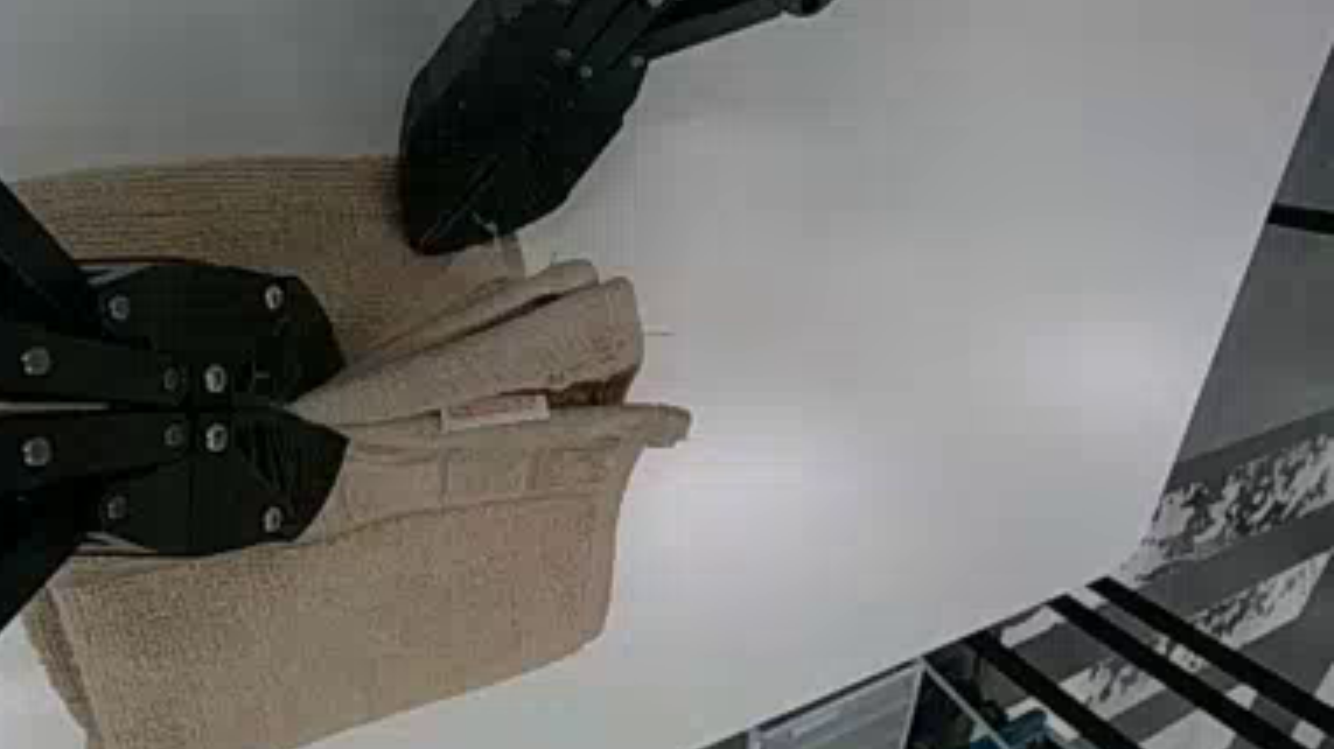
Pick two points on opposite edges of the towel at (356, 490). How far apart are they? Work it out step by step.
Physical span: about 21.3 cm
Edges: (351, 161), (360, 721)
Span in pixels = sqrt((360 - 351)^2 + (721 - 161)^2) = 560 px
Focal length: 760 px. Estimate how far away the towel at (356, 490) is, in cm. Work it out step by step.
Depth = focal length * physical span / span in pixels = 760 * 21.3 / 560 = 28.9 cm
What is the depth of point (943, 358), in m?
0.41
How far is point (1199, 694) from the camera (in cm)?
182.1
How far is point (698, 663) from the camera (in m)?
0.42
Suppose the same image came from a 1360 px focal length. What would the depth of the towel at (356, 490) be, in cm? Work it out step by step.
Depth = focal length * physical span / span in pixels = 1360 * 21.3 / 560 = 51.7 cm
